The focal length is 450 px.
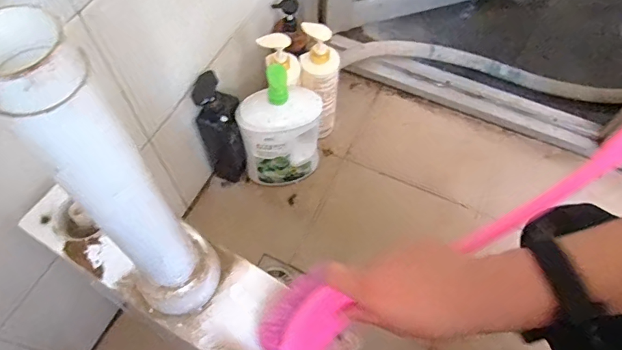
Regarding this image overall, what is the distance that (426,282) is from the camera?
36.7 cm

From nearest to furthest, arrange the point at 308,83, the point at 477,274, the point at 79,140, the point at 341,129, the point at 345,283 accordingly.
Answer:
the point at 79,140
the point at 477,274
the point at 345,283
the point at 308,83
the point at 341,129

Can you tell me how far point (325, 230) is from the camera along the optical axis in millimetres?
920

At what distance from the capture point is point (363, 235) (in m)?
0.930

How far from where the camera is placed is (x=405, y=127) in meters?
1.065

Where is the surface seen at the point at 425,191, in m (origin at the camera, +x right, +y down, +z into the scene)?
(0.247, 0.036, 0.975)

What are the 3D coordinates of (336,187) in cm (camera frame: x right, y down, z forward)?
(5.4, 2.7, 98.2)

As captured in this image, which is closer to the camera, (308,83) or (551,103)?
(308,83)

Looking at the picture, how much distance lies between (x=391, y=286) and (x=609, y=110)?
0.941 metres

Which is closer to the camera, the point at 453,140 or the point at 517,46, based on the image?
the point at 453,140

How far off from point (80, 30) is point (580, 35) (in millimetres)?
1318

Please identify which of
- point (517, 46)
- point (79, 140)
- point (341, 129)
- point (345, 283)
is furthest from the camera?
point (517, 46)

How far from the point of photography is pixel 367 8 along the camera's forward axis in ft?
3.662

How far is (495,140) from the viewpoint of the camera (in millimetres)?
1043

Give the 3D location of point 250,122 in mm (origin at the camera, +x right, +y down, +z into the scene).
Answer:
(-105, -90, 782)

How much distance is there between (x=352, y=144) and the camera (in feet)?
3.410

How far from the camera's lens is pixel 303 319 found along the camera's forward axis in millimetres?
413

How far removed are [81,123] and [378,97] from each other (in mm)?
920

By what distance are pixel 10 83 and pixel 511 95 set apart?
1.043m

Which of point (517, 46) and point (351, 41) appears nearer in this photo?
point (351, 41)

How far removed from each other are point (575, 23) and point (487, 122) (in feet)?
1.722

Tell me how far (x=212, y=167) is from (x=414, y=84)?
51.0 cm

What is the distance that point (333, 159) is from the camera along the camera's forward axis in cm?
101.1
